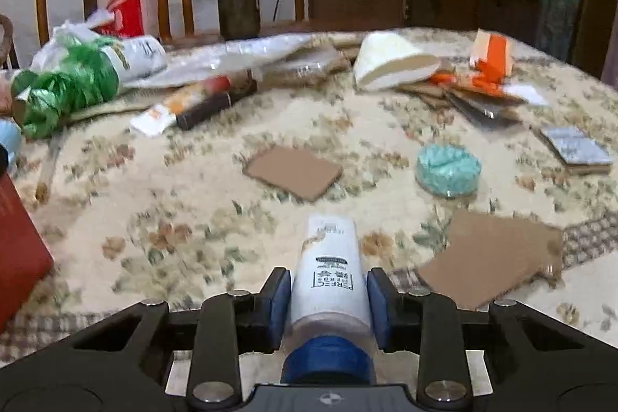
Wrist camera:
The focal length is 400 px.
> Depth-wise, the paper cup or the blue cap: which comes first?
The blue cap
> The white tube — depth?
12.3 cm
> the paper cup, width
7.5 cm
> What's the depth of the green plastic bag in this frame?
32.8 cm
